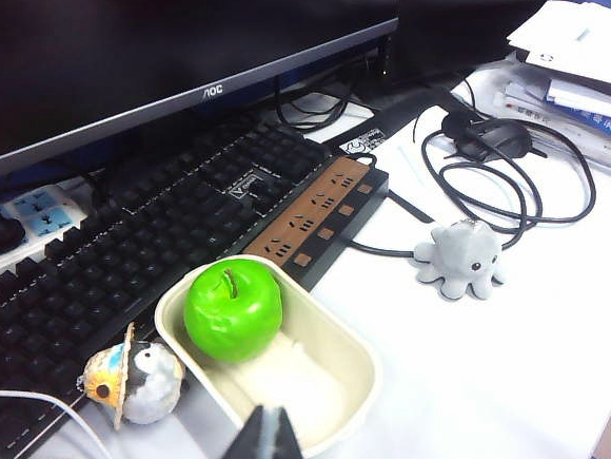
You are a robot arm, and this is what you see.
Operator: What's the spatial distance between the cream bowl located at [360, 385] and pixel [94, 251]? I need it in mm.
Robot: Just about 266 millimeters.
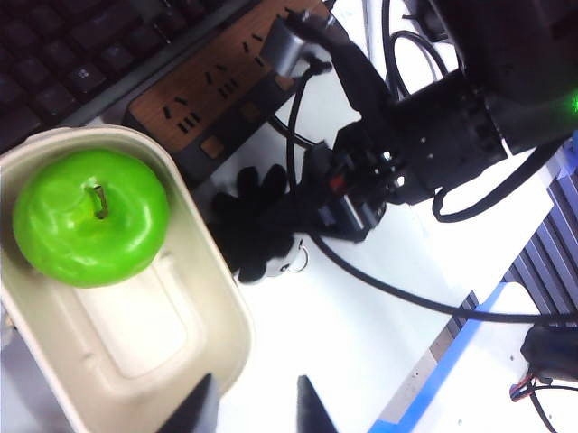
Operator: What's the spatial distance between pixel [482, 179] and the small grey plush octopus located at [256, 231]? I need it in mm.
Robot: Just about 333 millimeters.
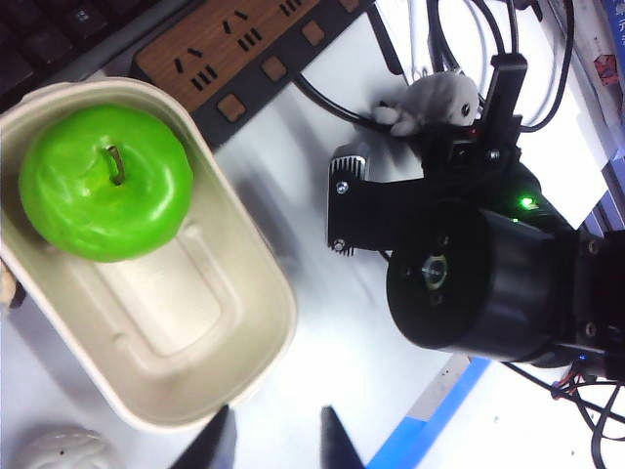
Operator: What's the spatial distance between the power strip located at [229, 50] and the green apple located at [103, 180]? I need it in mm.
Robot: Just about 125 millimeters.
